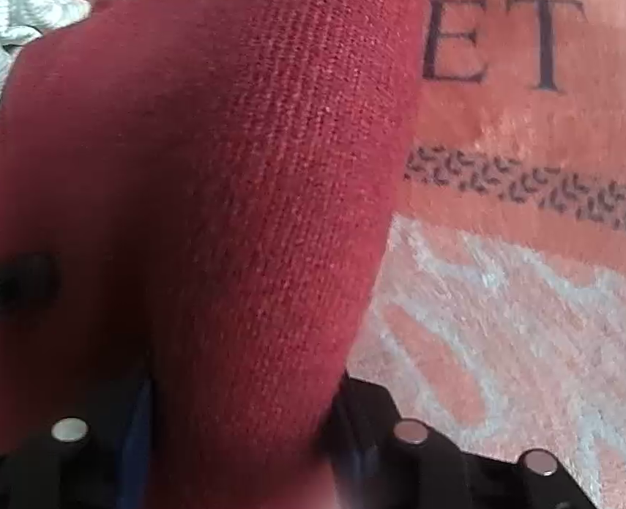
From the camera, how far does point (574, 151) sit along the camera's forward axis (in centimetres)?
11.6

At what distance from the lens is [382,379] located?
0.137 metres

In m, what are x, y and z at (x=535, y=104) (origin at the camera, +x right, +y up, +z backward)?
(0.071, 0.045, -0.123)

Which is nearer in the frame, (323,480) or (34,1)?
(323,480)

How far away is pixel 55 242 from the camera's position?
0.161 meters

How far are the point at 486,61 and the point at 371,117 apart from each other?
0.227ft

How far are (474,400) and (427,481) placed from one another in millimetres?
59

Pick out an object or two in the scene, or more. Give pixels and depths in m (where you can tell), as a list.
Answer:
- dark red knitted garment (209, 140)
- pink blanket (605, 271): 0.108 m

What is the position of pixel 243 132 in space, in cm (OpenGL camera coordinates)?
(-1.4, 2.6, -9.2)

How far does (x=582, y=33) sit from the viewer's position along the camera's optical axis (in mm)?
120

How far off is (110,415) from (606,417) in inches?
4.98

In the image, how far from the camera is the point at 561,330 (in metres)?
0.113

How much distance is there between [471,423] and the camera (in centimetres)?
12.1

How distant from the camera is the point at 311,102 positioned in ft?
0.302

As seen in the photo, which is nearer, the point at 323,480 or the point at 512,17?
the point at 323,480

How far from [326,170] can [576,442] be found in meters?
0.102

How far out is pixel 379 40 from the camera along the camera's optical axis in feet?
0.315

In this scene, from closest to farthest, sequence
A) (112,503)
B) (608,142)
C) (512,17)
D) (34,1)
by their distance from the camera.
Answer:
(112,503) < (608,142) < (512,17) < (34,1)
